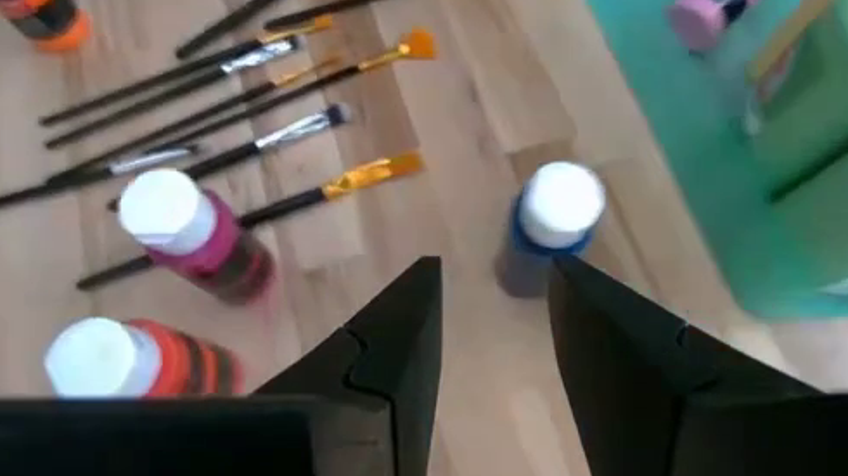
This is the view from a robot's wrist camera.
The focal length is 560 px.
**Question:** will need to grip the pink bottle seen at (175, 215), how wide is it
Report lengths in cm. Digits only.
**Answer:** 3.1

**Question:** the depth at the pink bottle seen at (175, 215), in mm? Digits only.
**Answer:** 193

